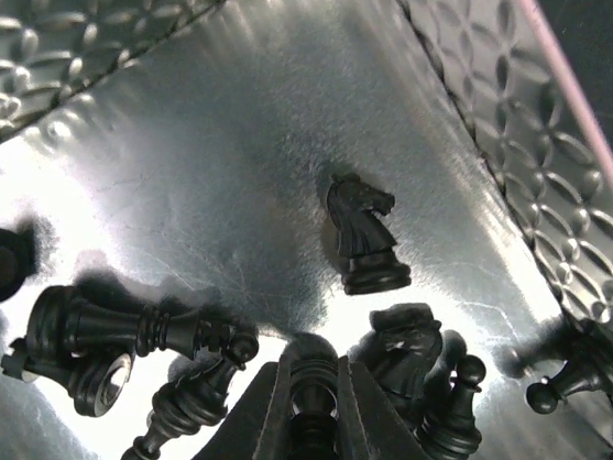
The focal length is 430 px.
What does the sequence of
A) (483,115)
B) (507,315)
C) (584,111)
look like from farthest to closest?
(507,315)
(483,115)
(584,111)

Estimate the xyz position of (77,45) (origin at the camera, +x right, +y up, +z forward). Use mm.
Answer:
(-48, 39, 91)

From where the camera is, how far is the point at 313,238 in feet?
0.389

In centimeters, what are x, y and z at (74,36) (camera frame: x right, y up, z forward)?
(-4.7, 3.9, 8.7)

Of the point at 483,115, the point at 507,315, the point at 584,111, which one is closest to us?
the point at 584,111

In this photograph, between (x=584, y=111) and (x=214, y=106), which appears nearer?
(x=584, y=111)

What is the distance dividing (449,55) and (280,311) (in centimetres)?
7.9

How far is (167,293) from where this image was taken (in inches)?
4.71

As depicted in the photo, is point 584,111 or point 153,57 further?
point 153,57

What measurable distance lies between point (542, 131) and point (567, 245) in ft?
0.104

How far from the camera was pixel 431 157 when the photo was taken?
0.382 feet

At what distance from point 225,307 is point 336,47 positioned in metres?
0.076

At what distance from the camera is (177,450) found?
0.401 ft

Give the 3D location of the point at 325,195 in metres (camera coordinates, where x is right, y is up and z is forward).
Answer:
(0.005, 0.009, 0.117)

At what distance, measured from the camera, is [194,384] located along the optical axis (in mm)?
110

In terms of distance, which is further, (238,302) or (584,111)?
(238,302)

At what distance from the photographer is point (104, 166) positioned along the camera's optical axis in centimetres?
11.5

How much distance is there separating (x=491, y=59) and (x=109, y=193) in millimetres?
98

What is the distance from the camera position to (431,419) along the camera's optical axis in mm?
112

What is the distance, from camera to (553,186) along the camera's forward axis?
9.1cm

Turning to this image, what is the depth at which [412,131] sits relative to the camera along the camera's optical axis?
116mm

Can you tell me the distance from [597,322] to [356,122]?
0.263 ft
